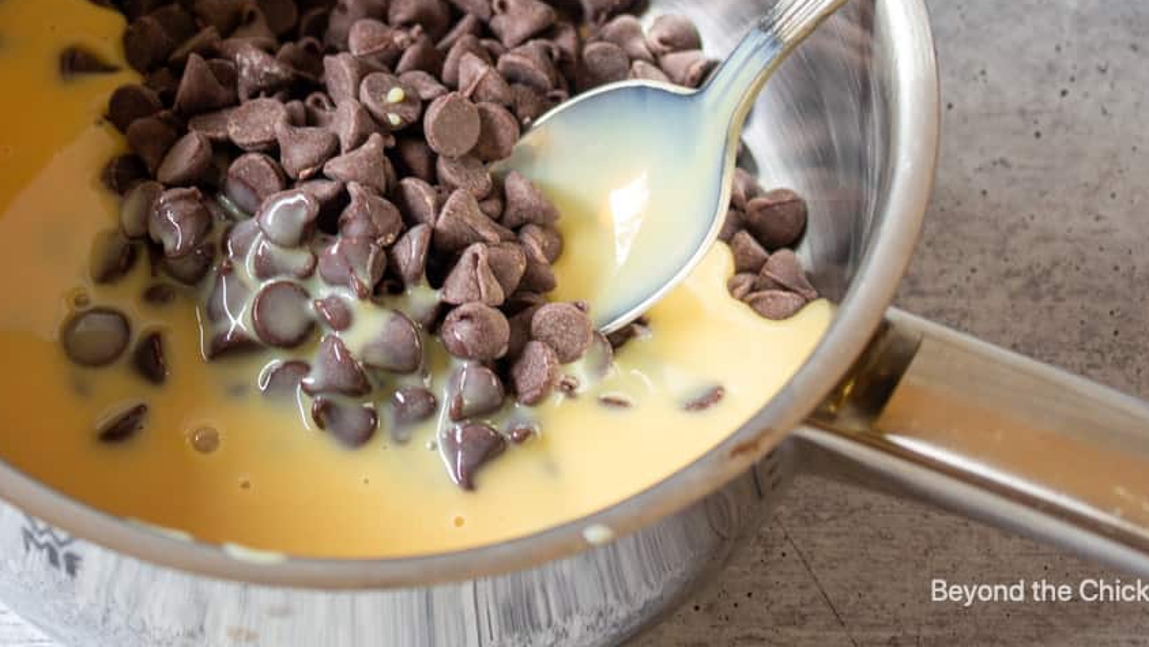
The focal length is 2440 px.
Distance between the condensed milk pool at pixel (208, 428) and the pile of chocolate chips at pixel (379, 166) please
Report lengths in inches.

2.0

